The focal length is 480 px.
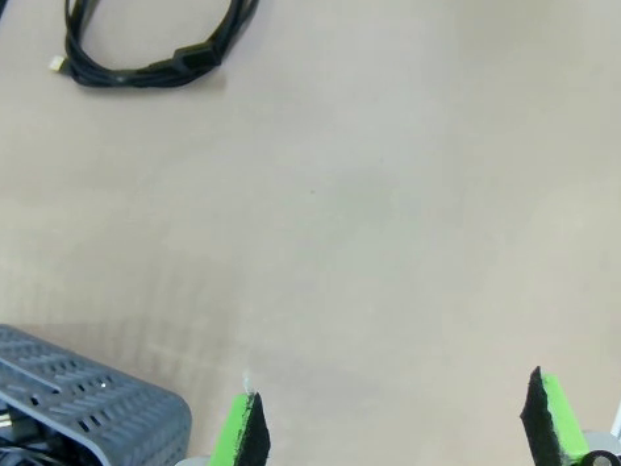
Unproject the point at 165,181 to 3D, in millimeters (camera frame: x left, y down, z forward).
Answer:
(105, -38, 333)

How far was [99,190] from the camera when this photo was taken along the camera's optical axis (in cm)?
34.0

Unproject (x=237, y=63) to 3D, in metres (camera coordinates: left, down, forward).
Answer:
(0.052, -0.125, 0.333)

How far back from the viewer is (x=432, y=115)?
0.312 meters

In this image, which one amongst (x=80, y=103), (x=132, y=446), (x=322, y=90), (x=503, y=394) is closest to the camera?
(x=132, y=446)

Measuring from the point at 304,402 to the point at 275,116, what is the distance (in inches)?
7.75

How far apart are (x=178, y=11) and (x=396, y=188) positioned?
22.1 centimetres

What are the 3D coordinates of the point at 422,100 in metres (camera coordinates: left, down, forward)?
(-0.078, -0.091, 0.314)

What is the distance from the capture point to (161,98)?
1.113 ft

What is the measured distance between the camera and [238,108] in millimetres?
330

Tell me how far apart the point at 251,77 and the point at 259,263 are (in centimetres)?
13.4

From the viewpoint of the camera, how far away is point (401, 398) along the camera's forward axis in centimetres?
30.0

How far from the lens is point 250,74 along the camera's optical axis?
331 millimetres

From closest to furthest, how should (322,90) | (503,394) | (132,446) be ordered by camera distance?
(132,446)
(503,394)
(322,90)

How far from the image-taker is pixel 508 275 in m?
0.298

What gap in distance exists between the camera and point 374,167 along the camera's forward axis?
315mm

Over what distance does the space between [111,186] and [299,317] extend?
6.79 inches

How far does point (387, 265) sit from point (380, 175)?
59mm

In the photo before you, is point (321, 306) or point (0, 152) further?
point (0, 152)

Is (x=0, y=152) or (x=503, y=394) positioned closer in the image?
(x=503, y=394)

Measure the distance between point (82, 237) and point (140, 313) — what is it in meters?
0.077

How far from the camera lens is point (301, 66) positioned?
0.326m
